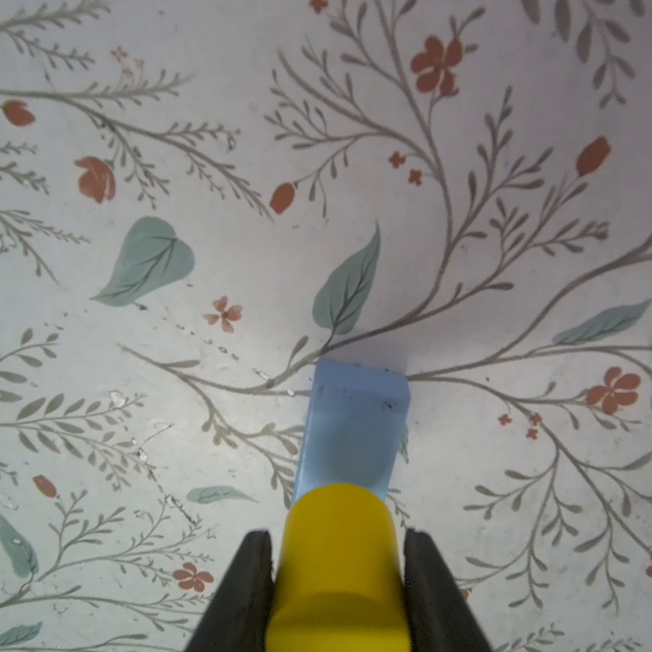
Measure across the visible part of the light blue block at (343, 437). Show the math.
Actual size ≈ 2.8 cm
Opposite edges: (304, 430), (400, 447)
Size in pixels = √((400 − 304)² + (447 − 430)²) = 97 px
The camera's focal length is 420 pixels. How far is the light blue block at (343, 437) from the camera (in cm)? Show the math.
Depth = focal length × actual size / size in pixels = 420 × 2.8 / 97 = 12.1 cm
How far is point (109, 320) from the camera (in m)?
0.130
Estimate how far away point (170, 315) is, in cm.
12.9
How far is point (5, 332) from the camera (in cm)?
13.2
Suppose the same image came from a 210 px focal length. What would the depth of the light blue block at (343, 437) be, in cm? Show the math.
Depth = focal length × actual size / size in pixels = 210 × 2.8 / 97 = 6.1 cm
